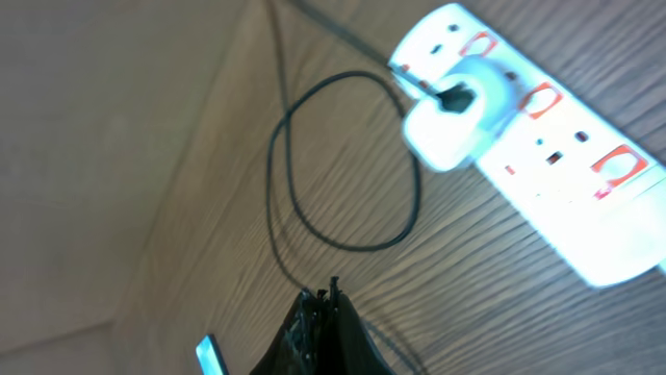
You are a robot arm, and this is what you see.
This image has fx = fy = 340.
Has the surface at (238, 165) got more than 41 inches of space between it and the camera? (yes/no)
no

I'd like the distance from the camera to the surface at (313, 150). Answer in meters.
0.371 meters

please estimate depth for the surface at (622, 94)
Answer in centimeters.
19.3 centimeters

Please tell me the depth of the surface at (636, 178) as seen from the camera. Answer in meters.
0.173 meters

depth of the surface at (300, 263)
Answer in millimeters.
398 millimeters

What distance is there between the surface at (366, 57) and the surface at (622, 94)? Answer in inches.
7.6 inches

